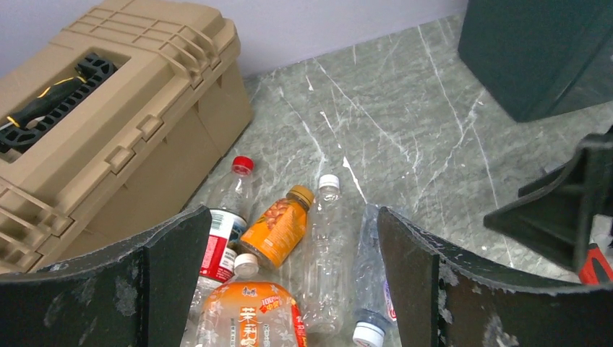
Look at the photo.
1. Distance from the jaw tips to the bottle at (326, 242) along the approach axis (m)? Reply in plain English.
About 0.107 meters.
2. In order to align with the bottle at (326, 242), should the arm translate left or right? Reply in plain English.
Hmm, right.
